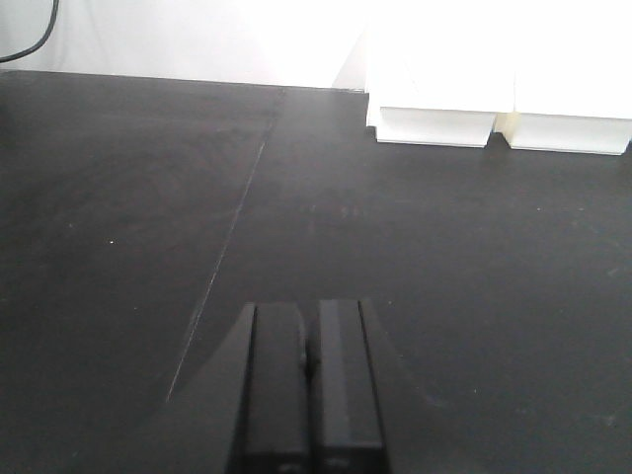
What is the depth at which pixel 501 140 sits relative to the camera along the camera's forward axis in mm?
602

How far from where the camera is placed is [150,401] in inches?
10.87

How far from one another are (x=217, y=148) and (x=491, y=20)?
1.438 feet

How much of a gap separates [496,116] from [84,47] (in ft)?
2.046

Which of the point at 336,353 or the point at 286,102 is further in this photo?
the point at 286,102

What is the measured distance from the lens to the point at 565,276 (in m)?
0.384

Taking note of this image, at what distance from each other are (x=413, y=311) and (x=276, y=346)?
0.266m

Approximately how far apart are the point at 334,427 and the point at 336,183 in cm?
43.3

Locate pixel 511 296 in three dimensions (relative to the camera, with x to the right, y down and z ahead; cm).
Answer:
(15.2, 6.0, 36.1)

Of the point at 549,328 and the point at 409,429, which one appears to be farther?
the point at 549,328

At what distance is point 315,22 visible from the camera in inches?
28.62

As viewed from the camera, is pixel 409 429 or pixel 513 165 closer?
pixel 409 429

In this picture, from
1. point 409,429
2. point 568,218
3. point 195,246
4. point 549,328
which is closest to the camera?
point 409,429

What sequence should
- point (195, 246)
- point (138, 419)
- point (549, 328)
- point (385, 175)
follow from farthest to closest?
point (385, 175) > point (195, 246) > point (549, 328) > point (138, 419)

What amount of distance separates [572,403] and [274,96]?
561mm

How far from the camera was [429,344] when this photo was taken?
31.9cm

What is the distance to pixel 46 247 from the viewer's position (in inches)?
15.44

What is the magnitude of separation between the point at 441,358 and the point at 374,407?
25.0 cm

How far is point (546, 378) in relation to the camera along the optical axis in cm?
29.8

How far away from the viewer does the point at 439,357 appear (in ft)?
1.014

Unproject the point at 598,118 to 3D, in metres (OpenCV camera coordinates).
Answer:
(0.322, -0.106, 0.536)

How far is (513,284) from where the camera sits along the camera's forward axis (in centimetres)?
37.2

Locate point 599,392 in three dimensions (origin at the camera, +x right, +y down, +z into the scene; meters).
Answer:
(0.175, 0.105, 0.291)
